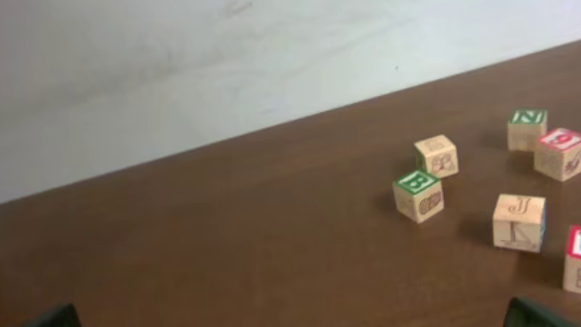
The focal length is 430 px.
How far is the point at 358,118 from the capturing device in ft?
1.897

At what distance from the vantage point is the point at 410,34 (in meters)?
0.580

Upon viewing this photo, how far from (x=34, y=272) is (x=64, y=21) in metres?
0.313

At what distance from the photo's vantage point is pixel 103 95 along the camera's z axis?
601 mm

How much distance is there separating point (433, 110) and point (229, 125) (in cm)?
28.6

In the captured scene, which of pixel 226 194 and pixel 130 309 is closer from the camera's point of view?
pixel 130 309

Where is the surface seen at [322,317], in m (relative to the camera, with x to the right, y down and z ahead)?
(0.024, 0.112, 0.310)

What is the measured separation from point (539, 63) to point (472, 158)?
243mm

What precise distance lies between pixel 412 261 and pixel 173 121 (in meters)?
0.417

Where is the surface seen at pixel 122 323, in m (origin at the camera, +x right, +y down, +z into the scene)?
(-0.144, 0.137, 0.363)

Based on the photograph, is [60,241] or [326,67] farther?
[326,67]

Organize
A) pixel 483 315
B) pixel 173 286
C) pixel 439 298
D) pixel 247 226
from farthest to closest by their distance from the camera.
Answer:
pixel 247 226 → pixel 173 286 → pixel 439 298 → pixel 483 315

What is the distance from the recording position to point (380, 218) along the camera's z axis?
38.9cm

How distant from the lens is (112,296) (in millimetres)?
399

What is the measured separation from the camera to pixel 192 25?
22.08 inches

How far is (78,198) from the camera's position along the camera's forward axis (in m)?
0.609

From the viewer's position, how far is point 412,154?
0.464 m

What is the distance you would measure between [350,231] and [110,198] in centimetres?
35.7

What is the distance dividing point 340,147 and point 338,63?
0.137m

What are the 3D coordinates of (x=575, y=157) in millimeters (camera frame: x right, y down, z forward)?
(238, -5, 353)

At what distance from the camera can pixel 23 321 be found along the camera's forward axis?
40.4 centimetres

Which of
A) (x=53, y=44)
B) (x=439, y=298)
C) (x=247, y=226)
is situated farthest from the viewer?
(x=53, y=44)
